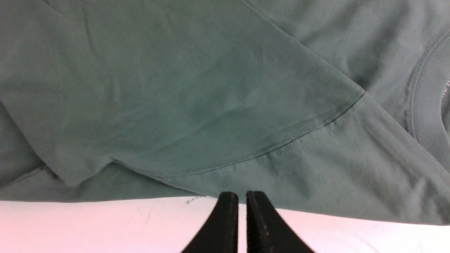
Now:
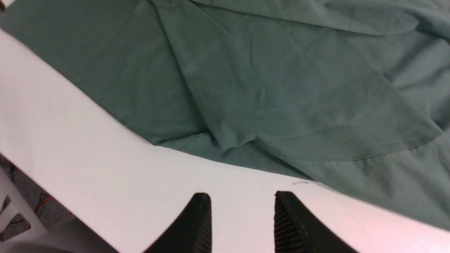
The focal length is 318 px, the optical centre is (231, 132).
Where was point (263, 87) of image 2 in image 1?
[114, 79]
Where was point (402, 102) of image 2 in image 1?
[306, 62]
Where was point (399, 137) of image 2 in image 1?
[310, 111]
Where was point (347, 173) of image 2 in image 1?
[252, 177]
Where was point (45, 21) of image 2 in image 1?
out of view
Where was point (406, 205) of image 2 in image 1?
[333, 202]
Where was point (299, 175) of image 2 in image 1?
[189, 194]
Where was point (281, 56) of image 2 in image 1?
[131, 26]
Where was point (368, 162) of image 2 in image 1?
[276, 156]
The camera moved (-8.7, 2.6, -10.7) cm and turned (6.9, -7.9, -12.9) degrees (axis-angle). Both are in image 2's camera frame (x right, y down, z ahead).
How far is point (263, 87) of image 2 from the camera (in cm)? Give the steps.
In image 1: (114, 79)
Lens distortion: small
Corrected for the turn = (114, 79) rotated by (-6.9, 7.9, 12.9) degrees = (172, 100)
Disparity in x = 172 - 263 = -91 px
Pixels from centre = 172 - 231 = -59 px
Depth = (focal length · move right - pixels from centre · move ahead) / disparity = (318 · (-8.7) - (-59) · (-10.7)) / (-91) = (-2766.6 - 631.3) / (-91) = -3397.9 / (-91) = 37.3 cm
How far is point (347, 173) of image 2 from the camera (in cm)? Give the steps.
In image 1: (252, 177)
Lens distortion: small
Corrected for the turn = (252, 177) rotated by (-6.9, 7.9, 12.9) degrees = (282, 227)
Disparity in x = 282 - 347 = -65 px
Pixels from centre = 282 - 231 = 51 px
Depth = (focal length · move right - pixels from centre · move ahead) / disparity = (318 · (-8.7) - 51 · (-10.7)) / (-65) = (-2766.6 - (-545.7)) / (-65) = -2220.9 / (-65) = 34.2 cm
